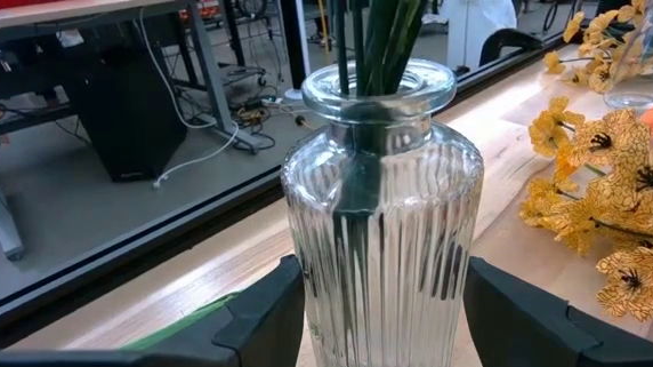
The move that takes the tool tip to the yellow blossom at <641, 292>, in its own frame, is 112 mm right, 30 mm down and 37 mm forward.
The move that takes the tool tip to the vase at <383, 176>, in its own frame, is 3 mm left, 35 mm up and 20 mm back.
